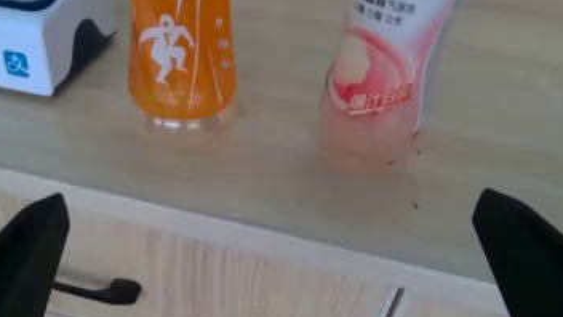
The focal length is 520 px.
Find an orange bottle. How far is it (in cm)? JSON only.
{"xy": [183, 55], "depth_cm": 30.6}
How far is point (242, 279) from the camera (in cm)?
32.9
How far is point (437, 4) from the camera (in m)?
0.25
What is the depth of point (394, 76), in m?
0.28
